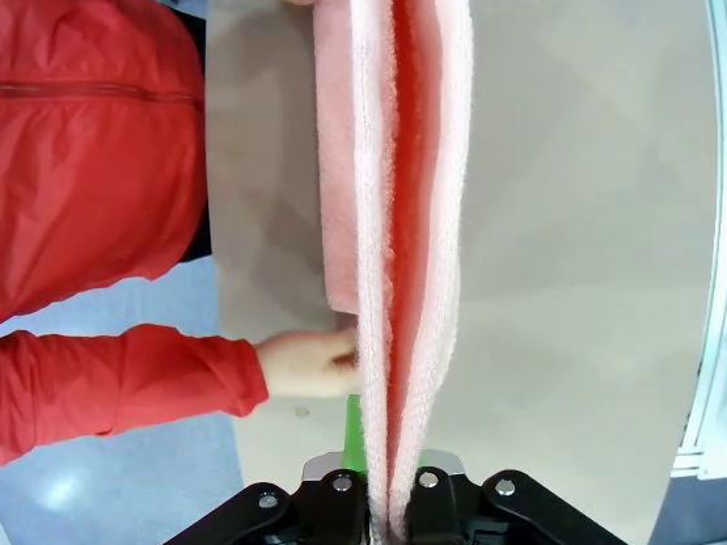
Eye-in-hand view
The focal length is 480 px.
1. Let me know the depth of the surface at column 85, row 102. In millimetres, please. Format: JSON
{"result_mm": 342}
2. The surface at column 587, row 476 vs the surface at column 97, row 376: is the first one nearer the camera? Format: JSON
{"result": false}
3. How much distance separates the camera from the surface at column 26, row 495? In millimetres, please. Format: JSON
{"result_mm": 2104}
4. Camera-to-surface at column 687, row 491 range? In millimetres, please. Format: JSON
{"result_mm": 1411}
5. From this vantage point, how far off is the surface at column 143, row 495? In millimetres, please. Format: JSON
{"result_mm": 1850}
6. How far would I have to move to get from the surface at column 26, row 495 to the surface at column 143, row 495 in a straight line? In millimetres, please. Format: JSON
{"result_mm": 1086}
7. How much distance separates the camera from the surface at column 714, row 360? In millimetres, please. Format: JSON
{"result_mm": 591}
